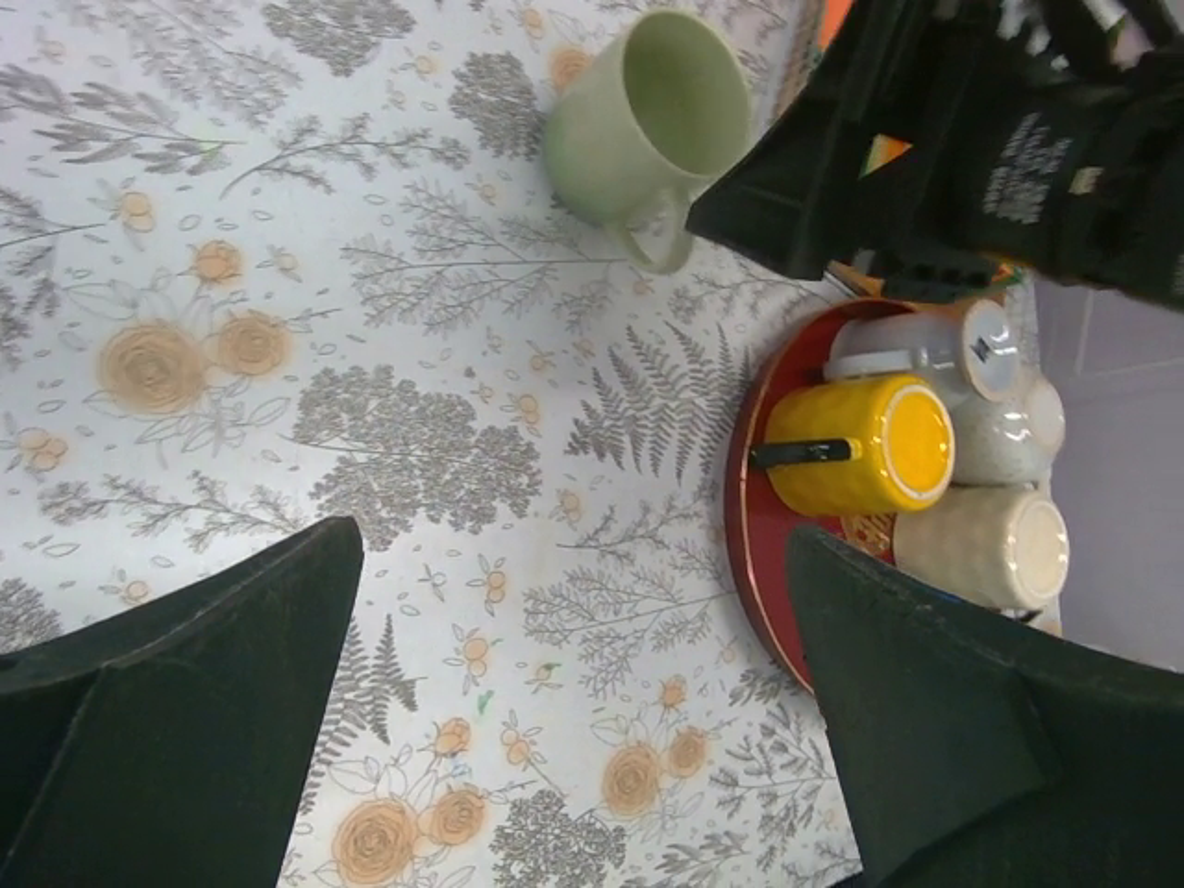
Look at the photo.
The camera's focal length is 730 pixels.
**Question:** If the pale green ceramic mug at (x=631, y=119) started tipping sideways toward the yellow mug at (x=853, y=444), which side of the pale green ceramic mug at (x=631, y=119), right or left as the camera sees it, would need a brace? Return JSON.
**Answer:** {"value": "right"}

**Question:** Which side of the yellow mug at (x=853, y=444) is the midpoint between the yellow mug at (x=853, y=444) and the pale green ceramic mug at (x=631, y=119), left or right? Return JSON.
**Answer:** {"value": "left"}

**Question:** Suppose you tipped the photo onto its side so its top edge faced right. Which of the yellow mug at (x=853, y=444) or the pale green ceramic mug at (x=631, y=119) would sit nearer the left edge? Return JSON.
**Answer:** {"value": "the yellow mug"}

